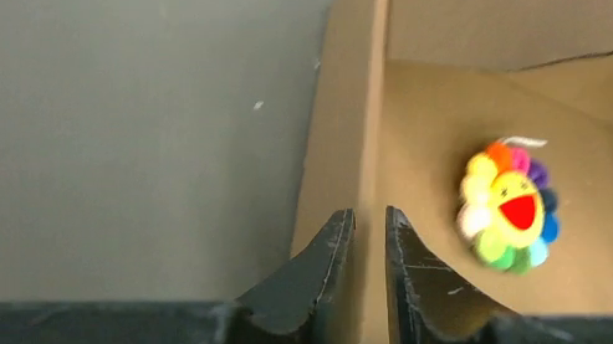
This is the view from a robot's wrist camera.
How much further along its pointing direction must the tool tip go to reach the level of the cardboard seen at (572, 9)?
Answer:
Approximately 3.9 cm.
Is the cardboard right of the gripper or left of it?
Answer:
Right.
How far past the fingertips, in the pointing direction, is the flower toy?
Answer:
Approximately 5.5 cm.
